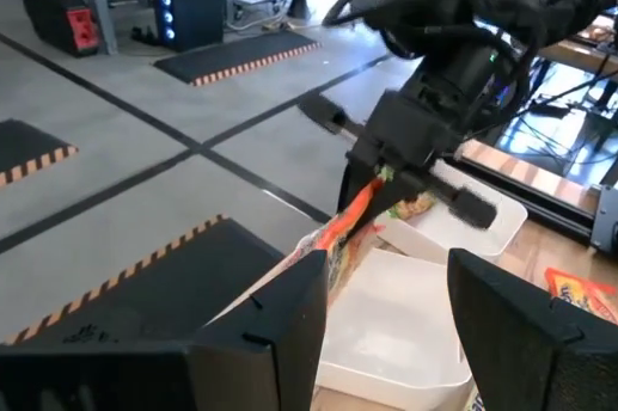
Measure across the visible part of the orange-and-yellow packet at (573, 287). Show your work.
Actual size: about 9.2 cm
Edge pixels: (545, 276), (614, 305)
Size in the image = sqrt((614 - 545)^2 + (305 - 276)^2) = 75 px
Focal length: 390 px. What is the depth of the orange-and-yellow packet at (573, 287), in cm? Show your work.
Distance from the camera = focal length * actual size / size in the image = 390 * 9.2 / 75 = 47.8 cm
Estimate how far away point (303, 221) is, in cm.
173.0
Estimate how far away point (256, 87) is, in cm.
270.8
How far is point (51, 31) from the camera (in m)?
2.492
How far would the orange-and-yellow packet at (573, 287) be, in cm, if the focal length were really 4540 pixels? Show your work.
Distance from the camera = focal length * actual size / size in the image = 4540 * 9.2 / 75 = 556.9 cm
